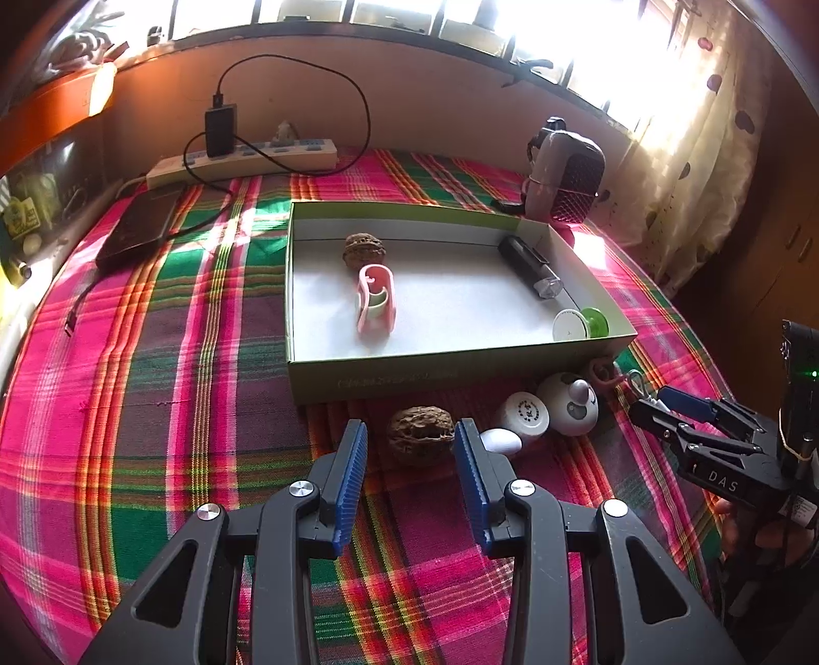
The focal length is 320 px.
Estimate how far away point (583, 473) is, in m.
0.154
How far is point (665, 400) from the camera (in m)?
0.197
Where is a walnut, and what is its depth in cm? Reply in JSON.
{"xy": [419, 433], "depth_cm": 12.6}
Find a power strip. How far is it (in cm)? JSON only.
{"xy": [308, 153], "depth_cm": 31.8}
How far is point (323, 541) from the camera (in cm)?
6.4
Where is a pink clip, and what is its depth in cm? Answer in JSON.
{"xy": [376, 289], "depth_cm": 19.4}
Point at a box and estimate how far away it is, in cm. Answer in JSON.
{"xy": [467, 319], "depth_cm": 21.1}
